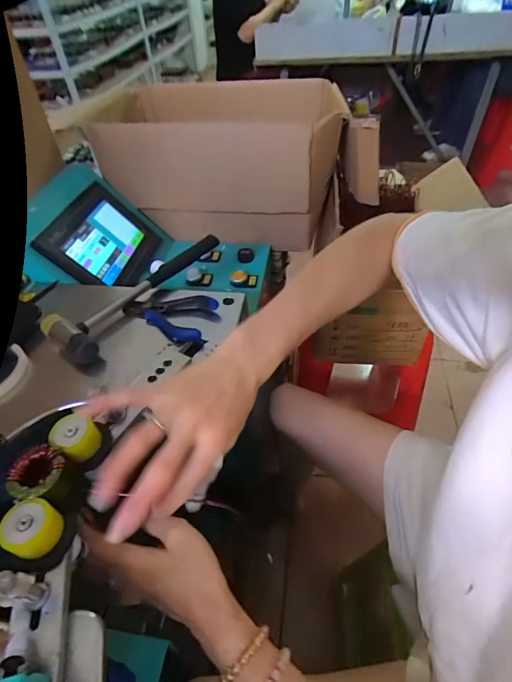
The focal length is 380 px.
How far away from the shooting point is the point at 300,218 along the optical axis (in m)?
0.673

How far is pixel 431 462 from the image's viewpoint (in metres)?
0.566

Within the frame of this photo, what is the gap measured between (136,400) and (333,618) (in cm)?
80.6

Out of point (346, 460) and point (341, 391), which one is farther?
point (341, 391)

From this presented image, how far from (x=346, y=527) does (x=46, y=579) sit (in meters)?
0.811

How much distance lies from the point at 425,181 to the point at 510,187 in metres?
1.812

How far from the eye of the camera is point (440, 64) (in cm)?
165.9

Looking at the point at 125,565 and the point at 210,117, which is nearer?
the point at 125,565

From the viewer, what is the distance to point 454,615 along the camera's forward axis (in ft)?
1.054

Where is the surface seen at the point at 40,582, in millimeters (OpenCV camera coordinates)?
(-153, 172, 270)

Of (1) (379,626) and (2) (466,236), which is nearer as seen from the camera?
(2) (466,236)

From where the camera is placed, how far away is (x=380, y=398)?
1.459 metres

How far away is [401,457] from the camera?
57.9 cm

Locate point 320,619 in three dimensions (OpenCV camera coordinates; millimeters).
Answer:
(140, 602, 821)

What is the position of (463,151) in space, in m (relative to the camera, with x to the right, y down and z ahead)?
(1.157, -1.060, 2.125)

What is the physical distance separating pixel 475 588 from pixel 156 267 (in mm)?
592

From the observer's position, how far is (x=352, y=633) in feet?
2.649

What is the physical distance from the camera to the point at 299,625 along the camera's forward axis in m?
0.809

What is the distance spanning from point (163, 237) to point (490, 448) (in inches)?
24.93

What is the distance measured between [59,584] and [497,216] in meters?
0.419

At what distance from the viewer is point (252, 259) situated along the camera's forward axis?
67.3cm

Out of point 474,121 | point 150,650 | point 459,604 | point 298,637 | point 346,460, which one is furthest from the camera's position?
point 474,121

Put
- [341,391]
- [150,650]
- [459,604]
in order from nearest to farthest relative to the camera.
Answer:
[459,604] → [150,650] → [341,391]
